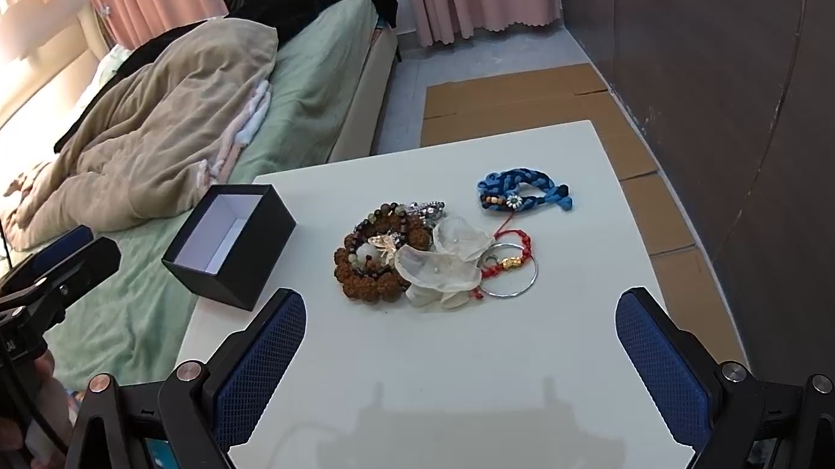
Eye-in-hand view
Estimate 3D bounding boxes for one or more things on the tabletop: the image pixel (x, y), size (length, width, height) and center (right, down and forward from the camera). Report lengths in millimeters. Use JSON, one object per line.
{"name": "blue braided bracelet", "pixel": [499, 191], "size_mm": [82, 39, 20], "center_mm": [98, -37, 328]}

